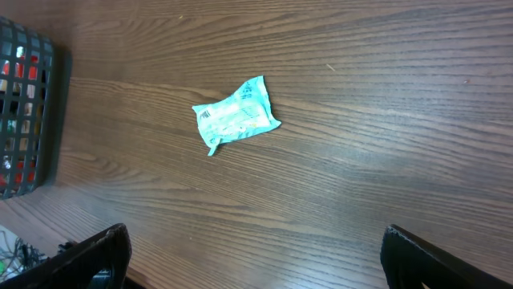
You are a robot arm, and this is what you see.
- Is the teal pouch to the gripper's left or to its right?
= left
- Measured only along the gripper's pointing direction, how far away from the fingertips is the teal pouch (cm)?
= 27.0
